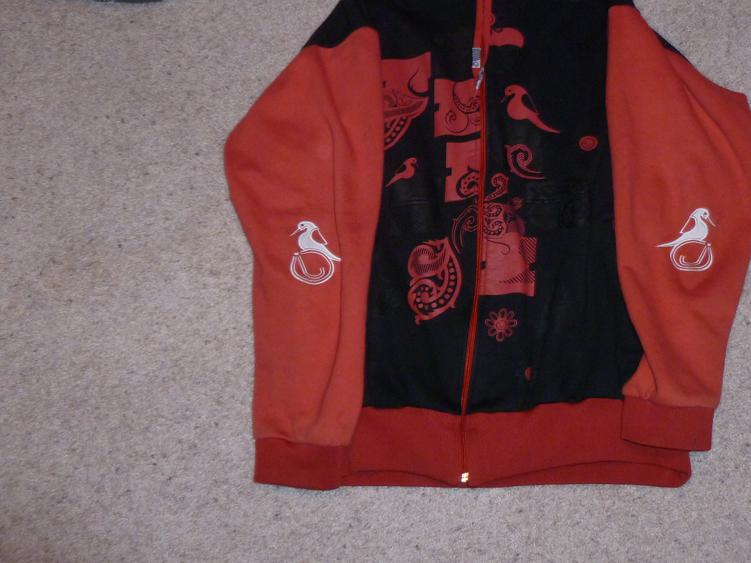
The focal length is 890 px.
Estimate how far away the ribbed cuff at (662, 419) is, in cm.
106.9
